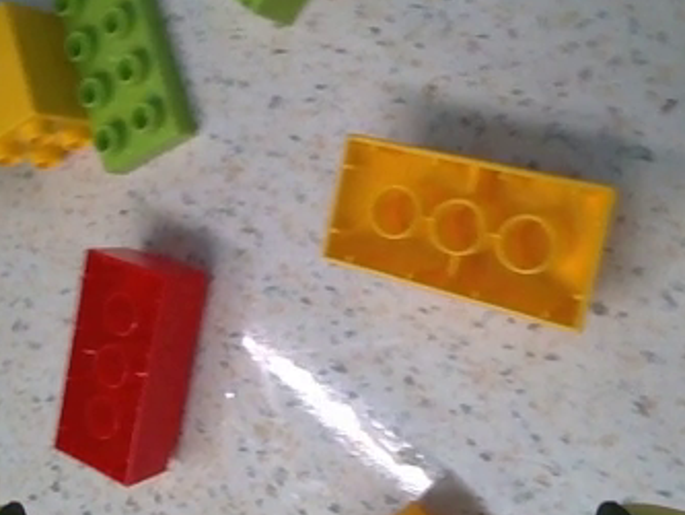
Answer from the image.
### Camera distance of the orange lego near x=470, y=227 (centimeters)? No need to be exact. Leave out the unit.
19

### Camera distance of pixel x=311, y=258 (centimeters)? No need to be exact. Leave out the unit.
23

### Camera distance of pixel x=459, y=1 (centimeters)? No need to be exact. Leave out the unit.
20

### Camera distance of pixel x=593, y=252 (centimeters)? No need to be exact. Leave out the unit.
17

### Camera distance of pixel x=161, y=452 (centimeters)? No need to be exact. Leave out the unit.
24

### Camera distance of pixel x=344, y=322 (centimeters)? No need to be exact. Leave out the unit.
22

